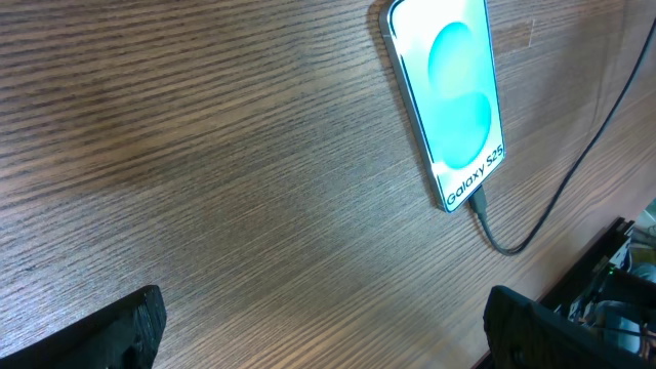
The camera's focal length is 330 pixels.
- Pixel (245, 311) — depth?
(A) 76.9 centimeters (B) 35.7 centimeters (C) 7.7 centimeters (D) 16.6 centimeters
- D
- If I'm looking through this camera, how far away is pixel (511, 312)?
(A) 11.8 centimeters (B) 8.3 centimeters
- B
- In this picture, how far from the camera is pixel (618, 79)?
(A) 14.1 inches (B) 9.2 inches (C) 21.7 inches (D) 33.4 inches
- A
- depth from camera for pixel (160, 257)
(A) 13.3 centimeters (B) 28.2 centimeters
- A
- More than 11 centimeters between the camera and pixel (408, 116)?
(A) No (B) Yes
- B
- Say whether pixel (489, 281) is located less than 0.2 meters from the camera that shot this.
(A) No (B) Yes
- A
